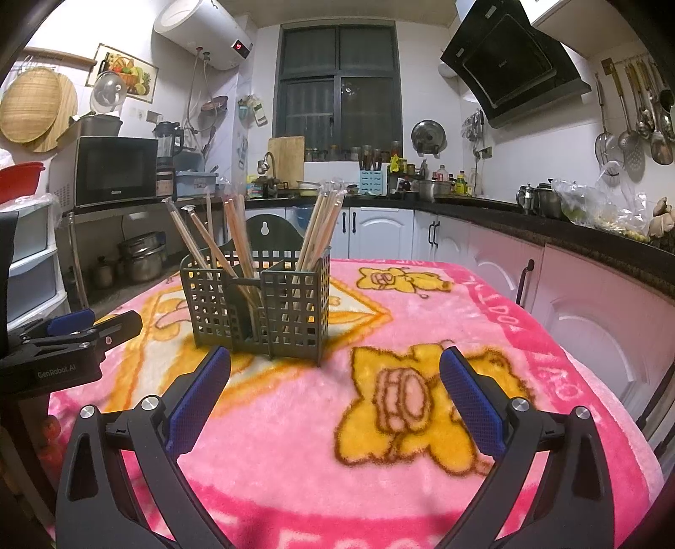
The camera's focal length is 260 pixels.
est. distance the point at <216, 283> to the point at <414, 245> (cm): 145.5
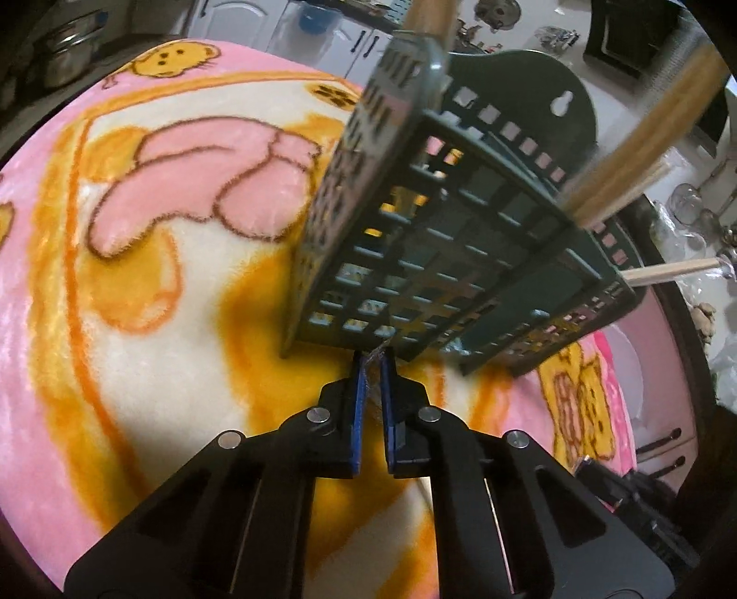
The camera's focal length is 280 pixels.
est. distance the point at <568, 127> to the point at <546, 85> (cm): 3.0
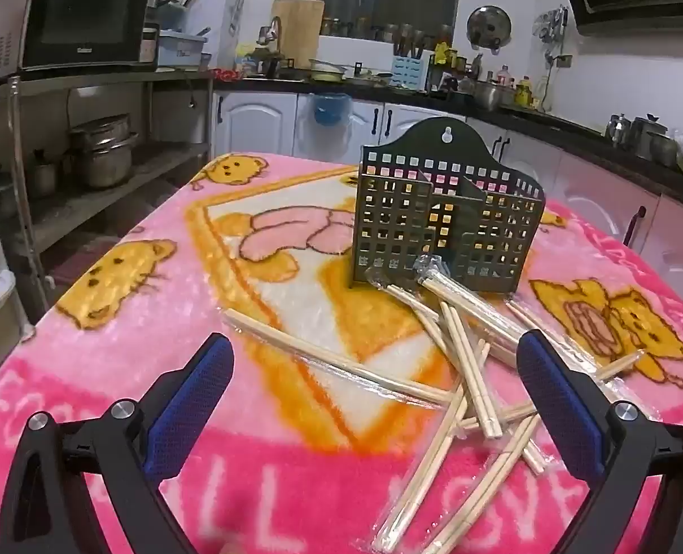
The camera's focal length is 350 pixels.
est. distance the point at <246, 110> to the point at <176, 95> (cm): 38.4
